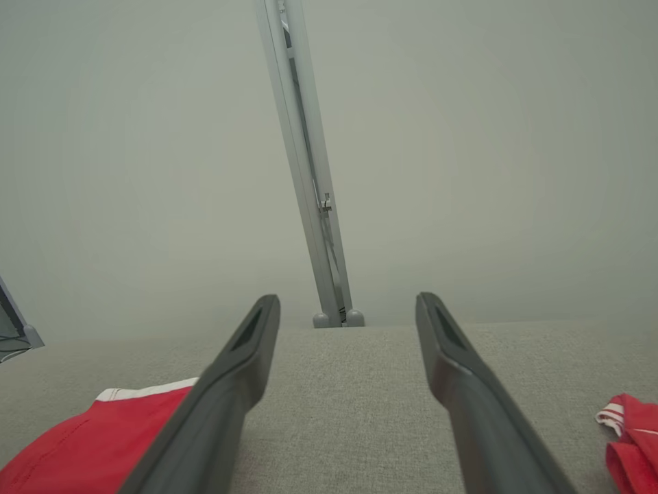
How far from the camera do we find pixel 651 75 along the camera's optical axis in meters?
0.474

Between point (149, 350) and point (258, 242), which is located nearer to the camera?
point (149, 350)

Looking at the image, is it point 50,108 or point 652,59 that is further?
point 50,108

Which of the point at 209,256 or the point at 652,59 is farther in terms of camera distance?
the point at 209,256

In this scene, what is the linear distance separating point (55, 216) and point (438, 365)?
3.462 feet

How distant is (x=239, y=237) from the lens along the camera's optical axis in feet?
2.450

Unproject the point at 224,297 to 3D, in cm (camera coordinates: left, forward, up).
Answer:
(25.0, 81.1, -12.1)

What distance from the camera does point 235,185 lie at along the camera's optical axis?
71.0 cm

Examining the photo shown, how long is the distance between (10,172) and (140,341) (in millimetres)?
671

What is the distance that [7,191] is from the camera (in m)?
0.872

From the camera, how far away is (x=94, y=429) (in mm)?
236

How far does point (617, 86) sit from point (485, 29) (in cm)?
21.5

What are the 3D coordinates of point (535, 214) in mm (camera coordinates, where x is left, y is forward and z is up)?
(-362, 579, 58)

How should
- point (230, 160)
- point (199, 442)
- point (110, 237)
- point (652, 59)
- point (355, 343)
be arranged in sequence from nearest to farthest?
point (199, 442) → point (355, 343) → point (652, 59) → point (230, 160) → point (110, 237)

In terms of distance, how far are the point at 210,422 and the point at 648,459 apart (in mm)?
236

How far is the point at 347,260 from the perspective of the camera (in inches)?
28.09

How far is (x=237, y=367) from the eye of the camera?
0.078 m

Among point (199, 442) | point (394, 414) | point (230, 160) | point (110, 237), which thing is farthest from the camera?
point (110, 237)

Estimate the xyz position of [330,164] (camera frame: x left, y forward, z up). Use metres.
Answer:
(-0.002, 0.657, 0.156)

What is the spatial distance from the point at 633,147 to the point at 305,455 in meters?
0.643

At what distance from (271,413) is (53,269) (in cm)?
93.7

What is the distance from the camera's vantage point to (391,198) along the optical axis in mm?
644

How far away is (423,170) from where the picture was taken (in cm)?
61.2
